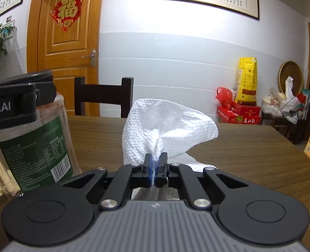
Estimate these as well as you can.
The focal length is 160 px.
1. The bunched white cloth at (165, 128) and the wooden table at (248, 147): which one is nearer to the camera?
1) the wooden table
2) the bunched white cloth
2
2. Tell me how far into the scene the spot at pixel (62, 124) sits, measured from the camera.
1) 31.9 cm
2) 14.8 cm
2
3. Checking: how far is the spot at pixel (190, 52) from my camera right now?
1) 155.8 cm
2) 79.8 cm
1
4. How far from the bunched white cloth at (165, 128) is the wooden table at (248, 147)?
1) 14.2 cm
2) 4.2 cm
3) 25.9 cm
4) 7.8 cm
3
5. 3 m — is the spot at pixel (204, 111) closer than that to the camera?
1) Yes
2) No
1
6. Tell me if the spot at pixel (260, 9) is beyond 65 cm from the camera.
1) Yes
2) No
1
